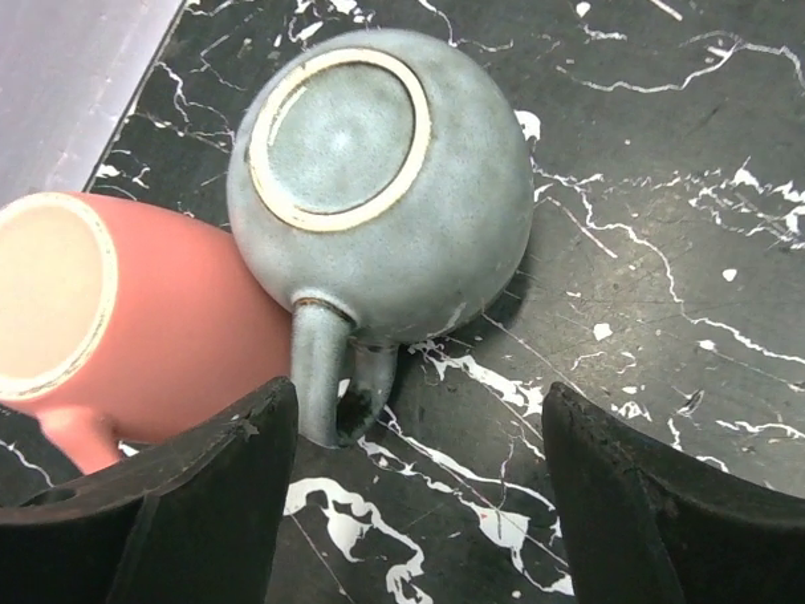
Q: Which way does the salmon mug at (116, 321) have to go in the picture to reach the handle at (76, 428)? Up or down?
A: down
Q: Is the salmon mug right or left of the gripper's fingertips from this viewpoint?
A: left
Q: In the picture, does the handle sit to the left or to the right of the jaws of the gripper?
A: left
Q: With a forward move of 3 cm, do the fingertips end up short of where they'd be level with the salmon mug? Answer yes or no.
A: no
